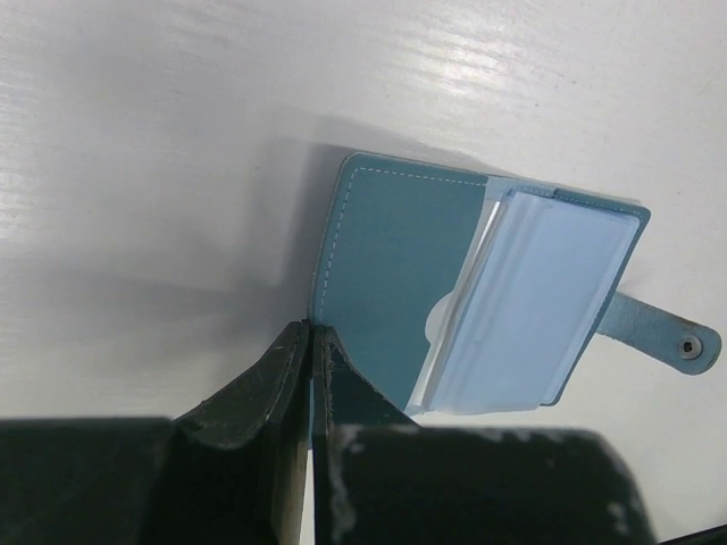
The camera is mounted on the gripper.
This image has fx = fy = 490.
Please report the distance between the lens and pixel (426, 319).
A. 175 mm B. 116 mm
A
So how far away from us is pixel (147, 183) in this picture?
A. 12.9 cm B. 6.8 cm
A
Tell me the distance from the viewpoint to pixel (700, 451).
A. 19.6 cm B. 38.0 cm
B
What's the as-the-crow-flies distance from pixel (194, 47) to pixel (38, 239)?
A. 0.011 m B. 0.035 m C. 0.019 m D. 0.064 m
D
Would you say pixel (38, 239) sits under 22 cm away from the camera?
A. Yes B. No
A
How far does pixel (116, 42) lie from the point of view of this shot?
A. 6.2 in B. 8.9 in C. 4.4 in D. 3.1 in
C
